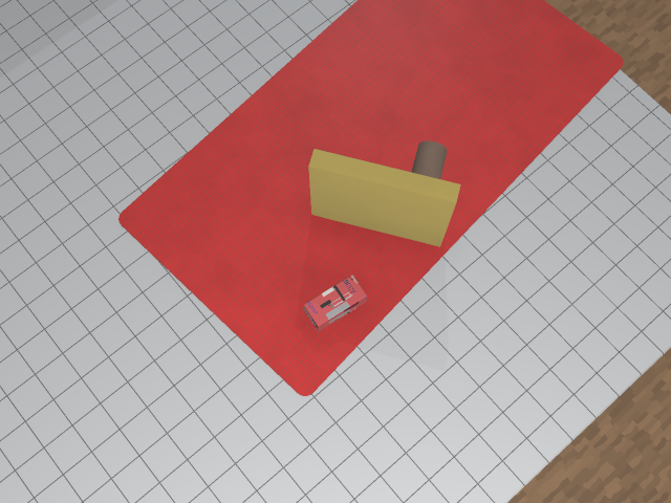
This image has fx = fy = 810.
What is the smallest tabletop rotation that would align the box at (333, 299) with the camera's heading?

57°

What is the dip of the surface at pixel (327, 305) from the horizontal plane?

0°

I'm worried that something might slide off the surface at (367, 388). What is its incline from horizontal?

0°

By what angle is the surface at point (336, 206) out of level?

90°

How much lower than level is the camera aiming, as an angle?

70°

